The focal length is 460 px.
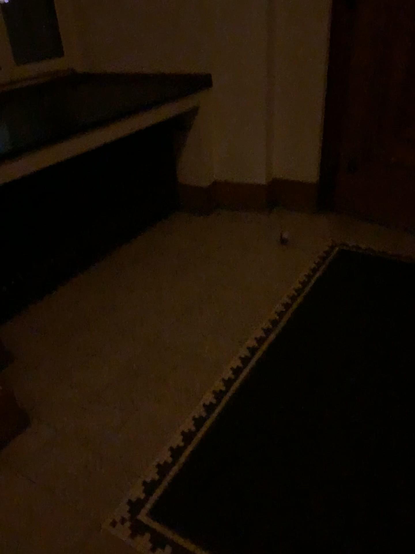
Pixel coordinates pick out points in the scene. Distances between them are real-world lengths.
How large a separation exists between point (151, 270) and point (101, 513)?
4.88 ft

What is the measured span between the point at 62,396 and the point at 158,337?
51 cm

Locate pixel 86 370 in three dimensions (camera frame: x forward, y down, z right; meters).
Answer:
(2.05, 0.44, -0.54)

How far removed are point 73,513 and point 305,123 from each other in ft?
8.80

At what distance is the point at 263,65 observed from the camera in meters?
2.97

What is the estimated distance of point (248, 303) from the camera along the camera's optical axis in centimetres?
242

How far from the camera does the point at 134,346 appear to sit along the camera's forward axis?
2176mm

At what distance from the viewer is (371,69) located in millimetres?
2760

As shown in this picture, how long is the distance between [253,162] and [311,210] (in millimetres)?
548

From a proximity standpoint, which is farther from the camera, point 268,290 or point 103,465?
point 268,290

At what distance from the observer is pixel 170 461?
1.63 metres

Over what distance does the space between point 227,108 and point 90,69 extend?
1074 mm

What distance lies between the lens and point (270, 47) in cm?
295

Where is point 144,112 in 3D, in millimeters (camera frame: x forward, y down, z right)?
(2641, -915, -357)

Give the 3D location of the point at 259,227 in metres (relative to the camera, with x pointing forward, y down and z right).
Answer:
(3.15, -0.30, 0.36)

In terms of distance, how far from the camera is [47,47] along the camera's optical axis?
3.40 m

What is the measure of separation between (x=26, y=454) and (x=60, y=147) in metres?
1.36

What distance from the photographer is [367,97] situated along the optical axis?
9.35ft

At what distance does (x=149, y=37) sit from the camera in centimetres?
312
